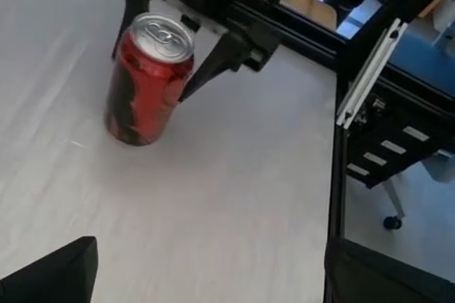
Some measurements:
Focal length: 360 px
The can @ (153, 69) lies ahead of the gripper tips, along the gripper axis, by 21.4 centimeters.
I need to move sideways to line up with the can @ (153, 69), and the move is 3.0 centimeters left.
In the gripper frame, the vertical correction needed to align with the can @ (153, 69) is 4.7 centimeters up.
